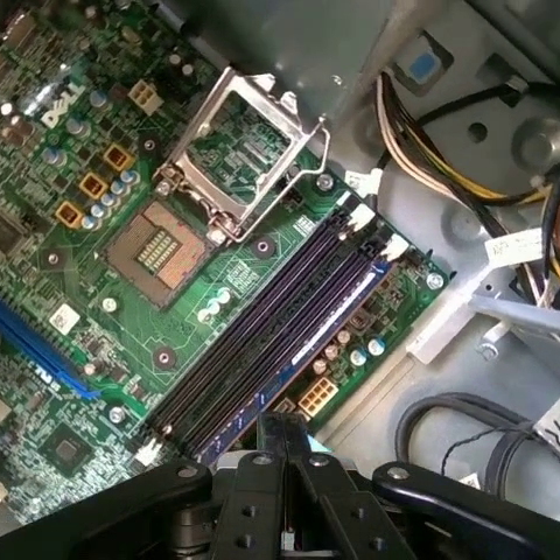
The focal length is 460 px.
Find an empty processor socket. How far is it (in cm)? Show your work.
Pixel: (160, 245)
Opposite edges: (126, 226), (188, 279)
Apparent size = √((188 - 126)² + (279 - 226)²) = 82 px
Real size ≈ 4.0 cm
Depth = focal length · real size / apparent size = 460 · 4.0 / 82 = 22.4 cm
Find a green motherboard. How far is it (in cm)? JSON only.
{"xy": [106, 175], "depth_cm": 22.9}
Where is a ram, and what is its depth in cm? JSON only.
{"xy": [277, 382], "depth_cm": 20.5}
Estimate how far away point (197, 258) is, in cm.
22.7
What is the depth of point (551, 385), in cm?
23.8
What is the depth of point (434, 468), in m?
0.246
